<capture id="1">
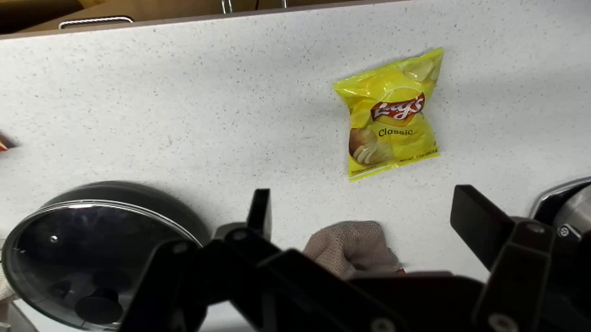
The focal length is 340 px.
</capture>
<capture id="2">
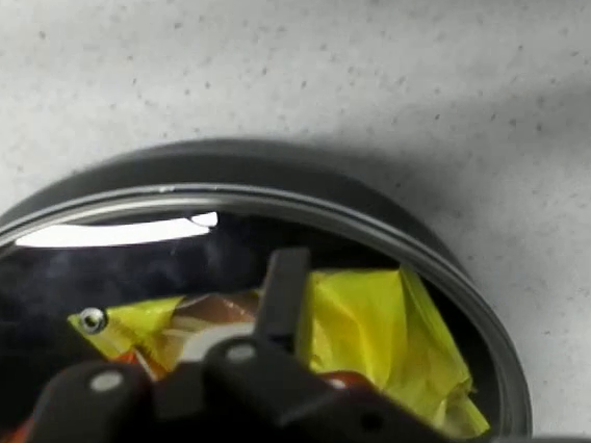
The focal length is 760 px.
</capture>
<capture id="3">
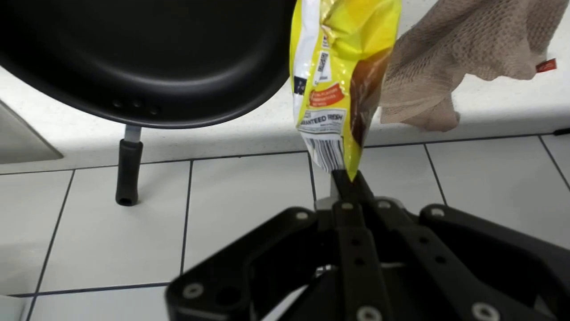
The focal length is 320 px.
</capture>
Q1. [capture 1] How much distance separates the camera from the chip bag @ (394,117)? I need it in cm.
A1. 39.9

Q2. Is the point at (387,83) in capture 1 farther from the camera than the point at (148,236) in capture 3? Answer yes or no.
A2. no

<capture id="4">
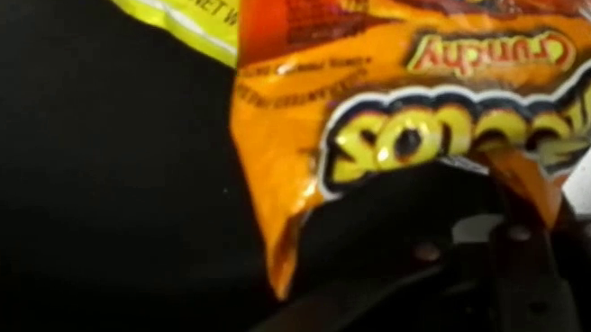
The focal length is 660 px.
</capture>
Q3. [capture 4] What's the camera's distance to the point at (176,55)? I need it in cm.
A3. 22.9

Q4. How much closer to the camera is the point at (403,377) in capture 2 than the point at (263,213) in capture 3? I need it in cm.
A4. 19.8

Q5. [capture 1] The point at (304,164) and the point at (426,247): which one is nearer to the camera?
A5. point at (304,164)

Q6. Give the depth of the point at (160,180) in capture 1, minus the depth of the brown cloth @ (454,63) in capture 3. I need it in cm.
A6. 15.2

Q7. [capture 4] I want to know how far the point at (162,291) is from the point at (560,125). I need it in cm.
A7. 15.5

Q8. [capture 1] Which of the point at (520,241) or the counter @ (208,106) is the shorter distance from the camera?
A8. point at (520,241)

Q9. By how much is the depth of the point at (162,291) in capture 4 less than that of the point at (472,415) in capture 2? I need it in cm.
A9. 12.4

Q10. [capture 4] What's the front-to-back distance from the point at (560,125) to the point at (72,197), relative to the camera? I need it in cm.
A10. 9.7

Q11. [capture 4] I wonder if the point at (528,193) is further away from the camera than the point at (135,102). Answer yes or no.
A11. no

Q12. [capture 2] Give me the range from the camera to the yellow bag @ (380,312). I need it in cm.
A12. 29.8

